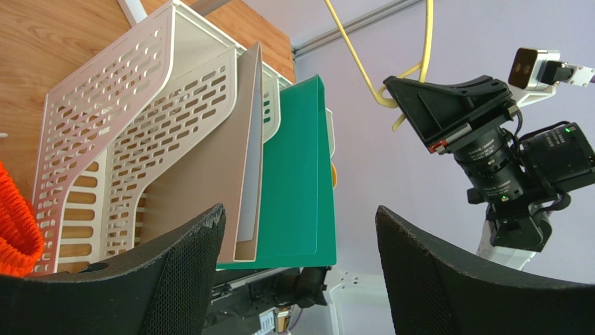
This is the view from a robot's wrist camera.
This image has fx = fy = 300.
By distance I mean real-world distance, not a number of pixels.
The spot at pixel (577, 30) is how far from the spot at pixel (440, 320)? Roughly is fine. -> approximately 0.98 meters
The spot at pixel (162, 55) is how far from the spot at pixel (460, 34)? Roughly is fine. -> approximately 0.87 meters
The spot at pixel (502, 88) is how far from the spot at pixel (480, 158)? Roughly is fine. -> approximately 0.08 meters
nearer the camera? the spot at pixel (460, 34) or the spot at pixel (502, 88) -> the spot at pixel (502, 88)
